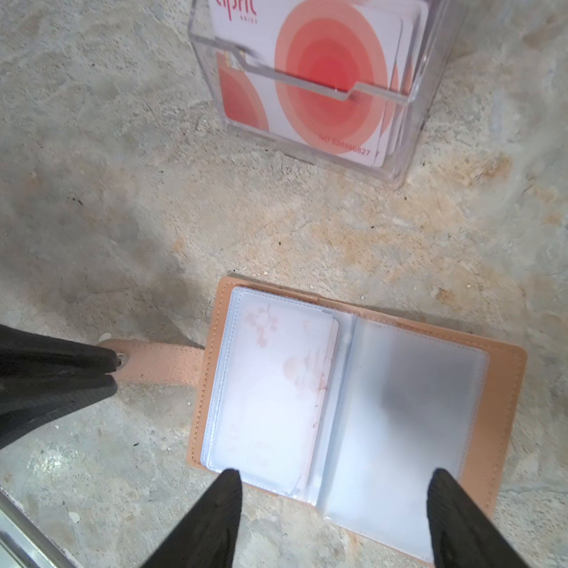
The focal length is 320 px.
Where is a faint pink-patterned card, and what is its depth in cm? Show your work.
Pixel: (273, 379)
Edges: (251, 483), (287, 299)
Span in the image = sqrt((287 - 251)^2 + (483 - 299)^2) = 187 px
Actual span: about 9.6 cm
Depth = focal length * actual span / span in the image = 320 * 9.6 / 187 = 16.4 cm
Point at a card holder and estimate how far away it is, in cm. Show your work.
Pixel: (349, 399)
Edges: (202, 386), (503, 461)
Span in the image = sqrt((503 - 202)^2 + (461 - 386)^2) = 310 px
Actual span: about 15.9 cm
Depth = focal length * actual span / span in the image = 320 * 15.9 / 310 = 16.4 cm
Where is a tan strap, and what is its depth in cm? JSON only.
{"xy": [153, 363], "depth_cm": 19.2}
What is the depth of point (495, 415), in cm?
14.6
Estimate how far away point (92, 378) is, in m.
0.157
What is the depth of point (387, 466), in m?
0.157
